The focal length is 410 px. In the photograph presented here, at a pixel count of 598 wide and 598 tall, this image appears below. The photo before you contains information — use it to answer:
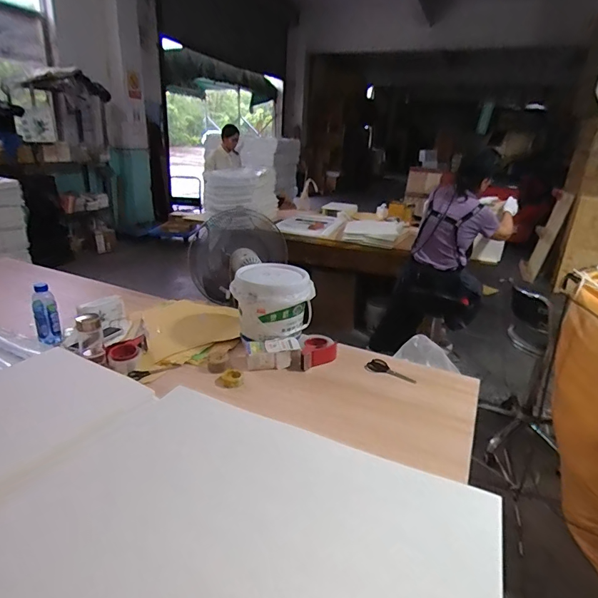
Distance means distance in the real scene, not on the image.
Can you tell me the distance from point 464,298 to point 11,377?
84.69 inches

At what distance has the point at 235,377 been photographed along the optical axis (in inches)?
47.98

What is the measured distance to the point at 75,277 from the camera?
2.023 metres

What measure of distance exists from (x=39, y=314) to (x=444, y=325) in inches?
82.31

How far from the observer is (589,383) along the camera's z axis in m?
1.487

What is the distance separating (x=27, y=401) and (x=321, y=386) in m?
0.761

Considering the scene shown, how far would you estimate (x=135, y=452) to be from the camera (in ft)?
1.982

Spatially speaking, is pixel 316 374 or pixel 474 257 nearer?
pixel 316 374

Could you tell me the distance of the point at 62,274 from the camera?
6.740 feet

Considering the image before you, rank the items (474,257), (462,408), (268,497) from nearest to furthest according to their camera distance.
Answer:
(268,497), (462,408), (474,257)

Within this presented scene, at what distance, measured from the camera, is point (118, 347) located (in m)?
1.286

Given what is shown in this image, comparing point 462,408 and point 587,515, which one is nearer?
point 462,408

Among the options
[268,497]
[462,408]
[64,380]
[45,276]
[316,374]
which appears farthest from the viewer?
[45,276]

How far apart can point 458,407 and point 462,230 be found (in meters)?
1.307

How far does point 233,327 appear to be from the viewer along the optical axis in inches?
56.94

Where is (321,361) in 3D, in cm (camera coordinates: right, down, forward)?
(7.3, 20.4, 133.6)

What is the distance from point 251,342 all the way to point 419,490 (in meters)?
0.850

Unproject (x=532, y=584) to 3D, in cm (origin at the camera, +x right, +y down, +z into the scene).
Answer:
(83.1, 101.4, 145.4)

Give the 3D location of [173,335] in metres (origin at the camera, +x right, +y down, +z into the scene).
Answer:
(-0.428, 0.123, 1.391)

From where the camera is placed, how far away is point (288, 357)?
1314 mm

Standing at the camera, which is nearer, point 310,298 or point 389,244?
point 310,298

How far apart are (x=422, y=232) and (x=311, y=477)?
1922 millimetres

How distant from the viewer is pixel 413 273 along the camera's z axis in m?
2.359
